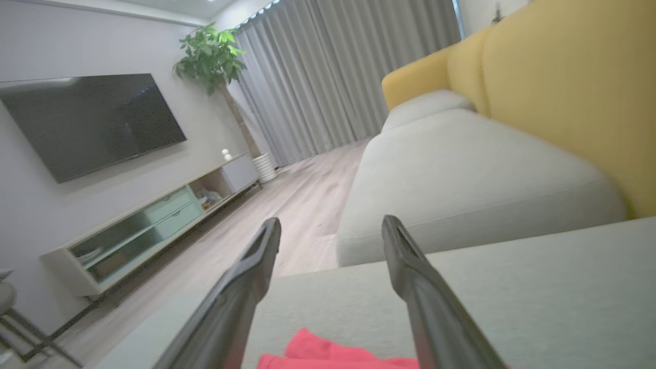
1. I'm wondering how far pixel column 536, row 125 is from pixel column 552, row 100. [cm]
About 15.2 centimeters, straight-line.
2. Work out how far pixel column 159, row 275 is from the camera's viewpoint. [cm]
About 186.4 centimeters.
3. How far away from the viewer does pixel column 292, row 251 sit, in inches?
53.9 inches from the camera.
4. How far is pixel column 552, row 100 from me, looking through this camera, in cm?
Depth: 61.8 centimeters.
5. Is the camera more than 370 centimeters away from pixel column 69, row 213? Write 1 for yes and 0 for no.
0
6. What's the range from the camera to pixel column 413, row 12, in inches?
Roughly 112.5 inches from the viewpoint.
